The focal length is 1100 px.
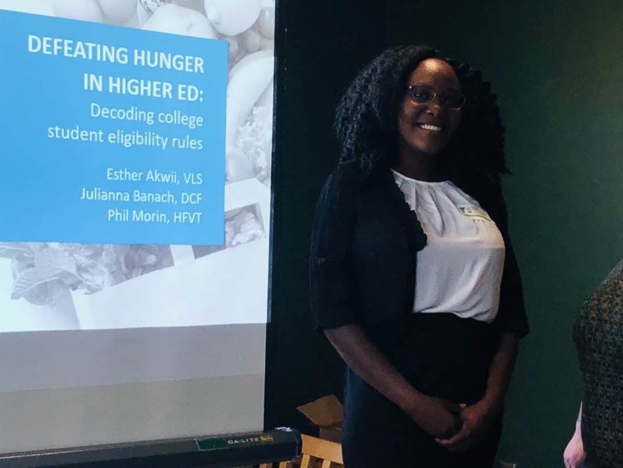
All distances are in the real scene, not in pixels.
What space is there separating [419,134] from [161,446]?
77 cm

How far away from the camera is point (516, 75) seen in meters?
3.93

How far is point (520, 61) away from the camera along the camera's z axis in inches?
154

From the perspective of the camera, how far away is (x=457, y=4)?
412 centimetres

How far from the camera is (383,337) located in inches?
83.3

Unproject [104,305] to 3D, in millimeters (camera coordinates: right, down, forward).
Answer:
(-366, 127, 1938)

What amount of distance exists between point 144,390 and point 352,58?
2479mm

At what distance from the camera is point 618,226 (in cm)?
358

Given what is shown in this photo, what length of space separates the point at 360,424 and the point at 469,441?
21cm

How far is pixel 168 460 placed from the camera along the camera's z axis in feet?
6.47

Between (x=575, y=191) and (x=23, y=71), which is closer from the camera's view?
(x=23, y=71)

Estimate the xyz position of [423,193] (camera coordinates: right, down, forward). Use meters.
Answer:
(0.22, -0.08, 2.19)

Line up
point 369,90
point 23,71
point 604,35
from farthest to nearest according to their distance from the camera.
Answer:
1. point 604,35
2. point 369,90
3. point 23,71

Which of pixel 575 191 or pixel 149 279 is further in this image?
pixel 575 191

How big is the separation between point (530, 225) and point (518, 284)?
161 centimetres

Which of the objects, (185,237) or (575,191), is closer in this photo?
(185,237)

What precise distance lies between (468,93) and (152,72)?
25.5 inches

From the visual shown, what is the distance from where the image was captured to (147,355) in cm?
200

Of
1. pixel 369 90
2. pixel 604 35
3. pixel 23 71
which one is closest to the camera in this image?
pixel 23 71

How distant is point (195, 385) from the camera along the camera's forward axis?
2.08 m

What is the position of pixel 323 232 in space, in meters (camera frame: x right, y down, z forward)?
(0.02, 0.00, 2.12)

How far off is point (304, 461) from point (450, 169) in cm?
174

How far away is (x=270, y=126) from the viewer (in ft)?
7.26
